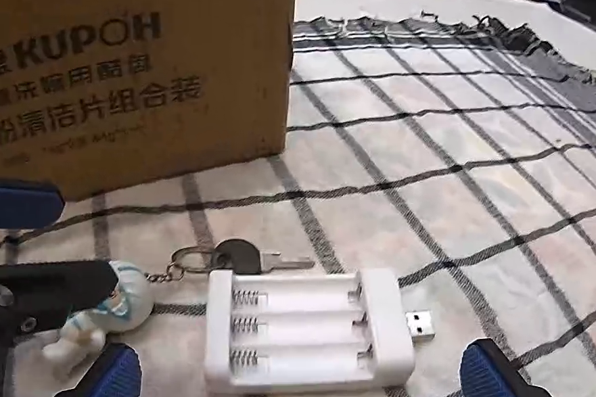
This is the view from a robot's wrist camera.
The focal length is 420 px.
Q1. How far does the checked cloth at column 530, row 183 lie from the point of view of this shot? No need to be exact.
A1. About 24 centimetres.

Q2. Depth estimate for the brown cardboard box at column 70, row 68, please. No need to be exact.
A2. About 15 centimetres.

Q3. Need the white battery charger at column 310, row 332's length. No need to be exact.
A3. About 7 centimetres.

Q4. In terms of depth, which comes first from the camera: the key at column 256, row 261 or the white battery charger at column 310, row 332?
A4. The white battery charger.

